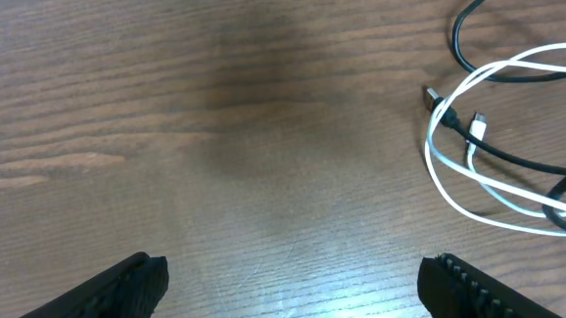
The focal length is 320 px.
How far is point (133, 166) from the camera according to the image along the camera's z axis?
0.247 metres

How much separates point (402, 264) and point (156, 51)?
0.825 ft

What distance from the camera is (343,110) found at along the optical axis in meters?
0.244

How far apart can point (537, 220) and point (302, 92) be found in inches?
7.99

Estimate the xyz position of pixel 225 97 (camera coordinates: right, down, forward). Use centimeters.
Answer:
(-4.4, -4.8, 24.9)

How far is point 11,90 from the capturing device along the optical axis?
25.7 centimetres

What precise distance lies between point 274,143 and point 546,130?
8.30 inches

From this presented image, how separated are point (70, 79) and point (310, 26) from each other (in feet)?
0.640

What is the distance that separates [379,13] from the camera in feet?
0.820

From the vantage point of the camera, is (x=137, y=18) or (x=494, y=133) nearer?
(x=494, y=133)

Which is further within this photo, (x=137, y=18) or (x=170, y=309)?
(x=137, y=18)

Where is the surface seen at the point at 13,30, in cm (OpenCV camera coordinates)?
(-21.6, -10.3, 26.1)

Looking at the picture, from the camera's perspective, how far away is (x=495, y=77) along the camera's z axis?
240mm

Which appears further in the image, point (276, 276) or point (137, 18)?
point (137, 18)

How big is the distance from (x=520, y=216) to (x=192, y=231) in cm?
24.7

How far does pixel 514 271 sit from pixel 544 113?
123 mm

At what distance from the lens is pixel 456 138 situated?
0.782 ft

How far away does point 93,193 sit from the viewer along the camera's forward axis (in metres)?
0.246

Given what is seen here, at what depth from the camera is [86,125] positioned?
0.251 metres

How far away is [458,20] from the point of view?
0.243m

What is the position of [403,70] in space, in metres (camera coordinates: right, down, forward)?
(0.095, -0.069, 0.245)
